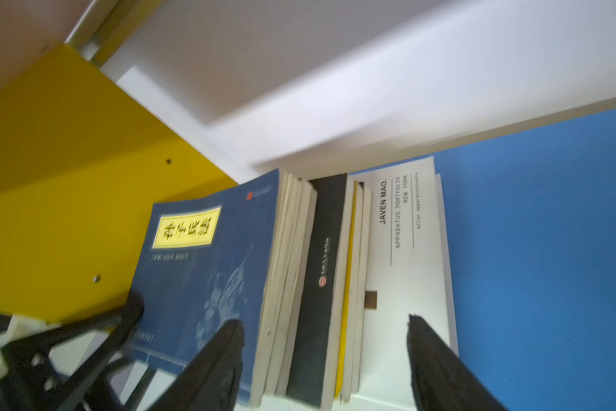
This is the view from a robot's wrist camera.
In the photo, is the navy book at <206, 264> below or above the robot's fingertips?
Above.
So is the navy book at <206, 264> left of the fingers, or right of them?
Left.
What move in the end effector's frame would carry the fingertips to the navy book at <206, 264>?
Left by 0.090 metres, down by 0.057 metres, forward by 0.093 metres.
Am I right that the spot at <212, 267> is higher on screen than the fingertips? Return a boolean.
True.
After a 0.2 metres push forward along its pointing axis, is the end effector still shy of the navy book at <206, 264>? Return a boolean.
False
